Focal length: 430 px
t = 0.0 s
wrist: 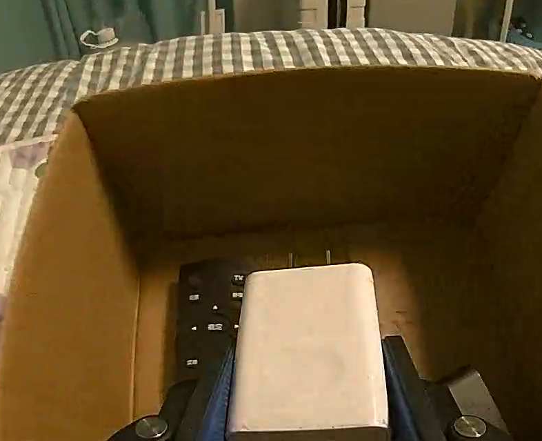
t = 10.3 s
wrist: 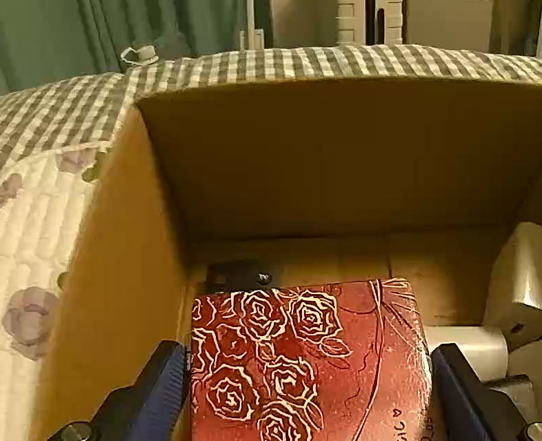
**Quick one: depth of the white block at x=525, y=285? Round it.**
Around 7 inches.

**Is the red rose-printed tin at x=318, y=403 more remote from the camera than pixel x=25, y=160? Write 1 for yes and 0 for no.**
0

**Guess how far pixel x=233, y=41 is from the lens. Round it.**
Around 77 inches.

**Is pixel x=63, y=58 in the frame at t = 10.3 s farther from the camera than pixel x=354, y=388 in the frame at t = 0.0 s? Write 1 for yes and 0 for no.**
1

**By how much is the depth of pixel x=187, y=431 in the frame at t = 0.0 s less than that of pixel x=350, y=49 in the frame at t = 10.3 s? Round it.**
14 inches.

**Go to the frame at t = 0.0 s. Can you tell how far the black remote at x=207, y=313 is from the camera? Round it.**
Around 8 inches.

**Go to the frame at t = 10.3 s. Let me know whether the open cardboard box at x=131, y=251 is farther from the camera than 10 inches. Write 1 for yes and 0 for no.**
0

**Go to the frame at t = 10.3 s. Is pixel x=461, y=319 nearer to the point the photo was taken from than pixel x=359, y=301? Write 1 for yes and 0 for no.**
0

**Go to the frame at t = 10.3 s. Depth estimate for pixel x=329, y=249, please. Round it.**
Around 10 inches.

